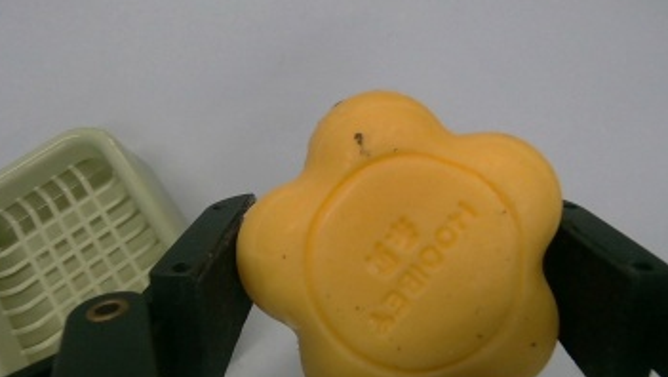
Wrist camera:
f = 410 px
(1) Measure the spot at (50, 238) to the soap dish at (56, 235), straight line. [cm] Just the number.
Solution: 0.3
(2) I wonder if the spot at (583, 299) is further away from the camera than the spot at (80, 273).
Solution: No
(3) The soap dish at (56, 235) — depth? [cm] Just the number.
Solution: 18.9
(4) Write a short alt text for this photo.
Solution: Robot gripper, flower-shaped object and slotted basket
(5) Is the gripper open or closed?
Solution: It is partly open, with its jaws closed around an object.
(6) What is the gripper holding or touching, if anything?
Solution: A yellow-orange flower-shaped object, likely soap
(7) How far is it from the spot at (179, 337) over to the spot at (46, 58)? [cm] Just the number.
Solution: 25.7
